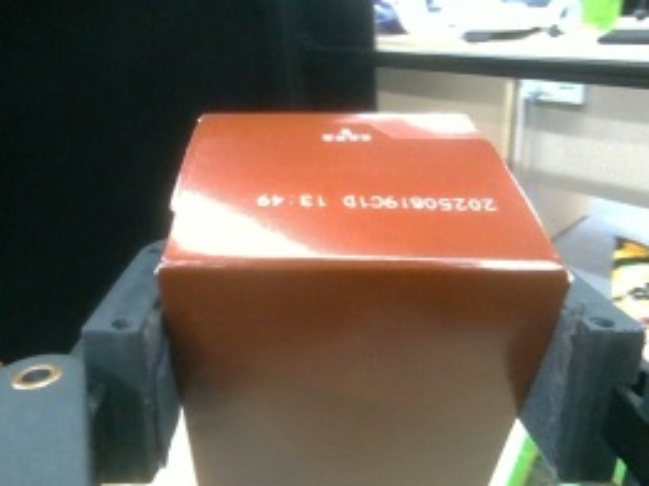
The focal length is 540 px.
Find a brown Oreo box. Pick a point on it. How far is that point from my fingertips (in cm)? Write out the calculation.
Where the fingertips would meet: at (332, 268), depth ≈ 11.2 cm
Brown Oreo box: at (365, 278), depth ≈ 6.8 cm
Forward = object depth − fingertip depth = 6.8 − 11.2 = -4.4 cm
Right of the fingertips ≈ 0.1 cm
Down from the fingertips ≈ -0.1 cm
Straight-line distance = √(forward² + right² + down²) = √((-4.4)² + 0.1² + (-0.1)²) = 4.4 cm
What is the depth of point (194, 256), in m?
0.07
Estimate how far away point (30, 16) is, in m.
1.14
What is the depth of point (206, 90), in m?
1.46
